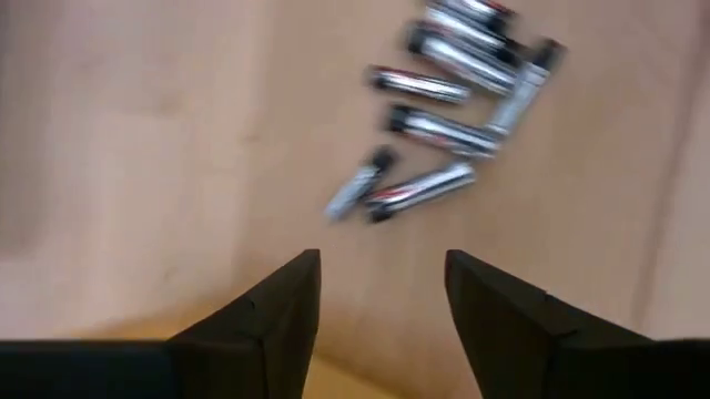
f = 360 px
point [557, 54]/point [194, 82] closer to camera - point [557, 54]
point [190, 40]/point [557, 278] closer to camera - point [557, 278]
